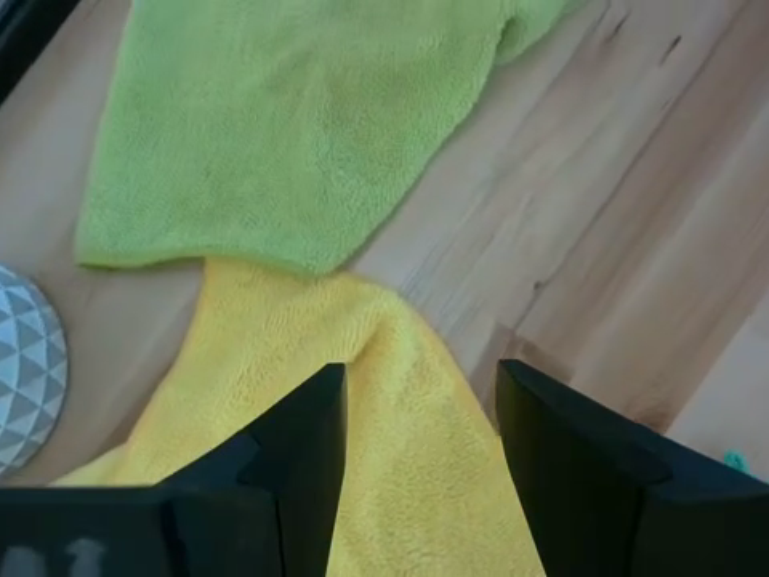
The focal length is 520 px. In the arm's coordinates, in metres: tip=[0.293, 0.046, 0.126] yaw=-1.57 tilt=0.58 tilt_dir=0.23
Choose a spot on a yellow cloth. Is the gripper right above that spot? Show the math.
Yellow cloth: pixel (382, 417)
Where the gripper would land: (437, 397)
Offset right in the picture ≈ -0.025 m
Offset up in the picture ≈ -0.009 m
Picture right, in the arm's axes = (cos(yaw), sin(yaw)) = (cos(-1.57), sin(-1.57)) = (0.001, -1.000)
Picture up, in the arm's axes = (-sin(yaw), cos(yaw)) = (1.000, 0.001)
Move = offset right × picture right + offset up × picture up = -0.025 × (0.001, -1.000) + (-0.009) × (1.000, 0.001) = (-0.009, 0.025) m
Goal = tip + move = (0.293, 0.046) + (-0.009, 0.025) = (0.284, 0.071) m
Distance to move = √((-0.009)² + 0.025²) = 0.027 m
Lined up (within 0.02 m)? 0.027 ≥ 0.02, so no
